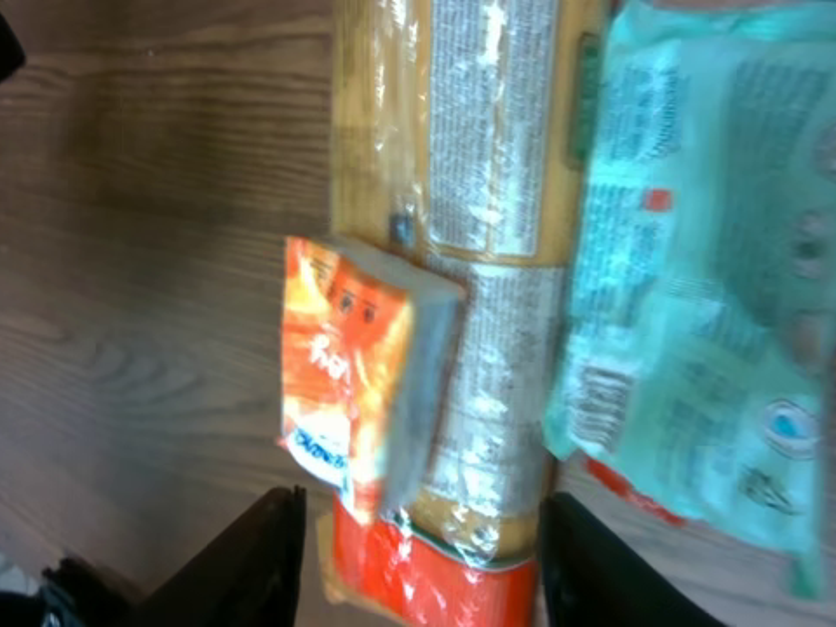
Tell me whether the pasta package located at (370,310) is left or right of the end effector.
left
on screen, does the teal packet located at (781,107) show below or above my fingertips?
above
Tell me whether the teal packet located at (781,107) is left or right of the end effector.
right
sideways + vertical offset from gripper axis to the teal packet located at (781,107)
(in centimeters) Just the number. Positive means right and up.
(6.8, 6.2)
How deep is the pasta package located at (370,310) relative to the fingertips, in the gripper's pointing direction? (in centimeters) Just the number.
6.4
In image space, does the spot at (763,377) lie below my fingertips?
no
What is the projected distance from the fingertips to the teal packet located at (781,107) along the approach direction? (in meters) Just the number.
0.043
